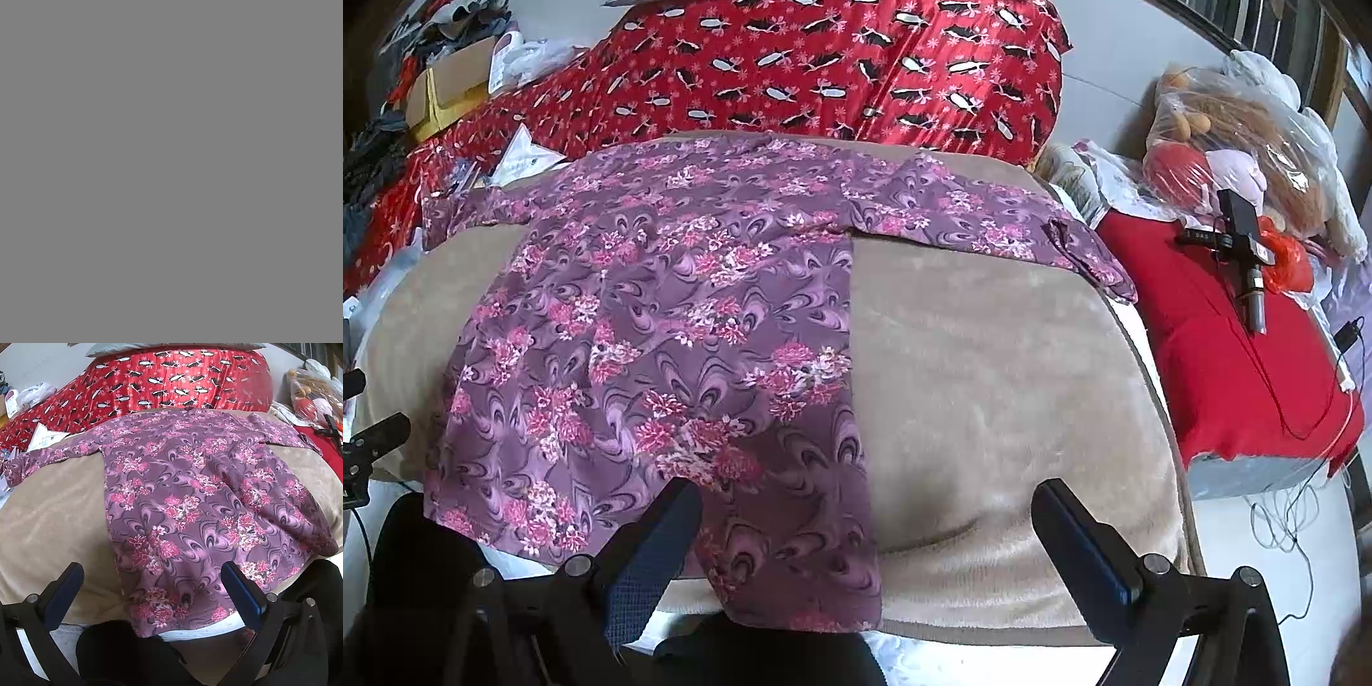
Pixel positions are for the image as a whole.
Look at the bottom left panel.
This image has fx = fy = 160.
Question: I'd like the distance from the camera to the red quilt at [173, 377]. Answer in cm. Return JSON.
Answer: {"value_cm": 44.0}

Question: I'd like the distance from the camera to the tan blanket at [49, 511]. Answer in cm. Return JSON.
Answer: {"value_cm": 24.1}

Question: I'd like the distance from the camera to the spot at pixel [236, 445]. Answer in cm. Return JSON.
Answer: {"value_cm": 31.9}

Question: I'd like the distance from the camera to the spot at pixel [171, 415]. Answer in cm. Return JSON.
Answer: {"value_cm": 43.5}

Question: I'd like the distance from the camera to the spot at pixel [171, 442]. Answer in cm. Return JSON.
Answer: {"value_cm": 31.9}

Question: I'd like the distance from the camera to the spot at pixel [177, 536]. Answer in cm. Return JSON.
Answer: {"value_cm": 20.4}

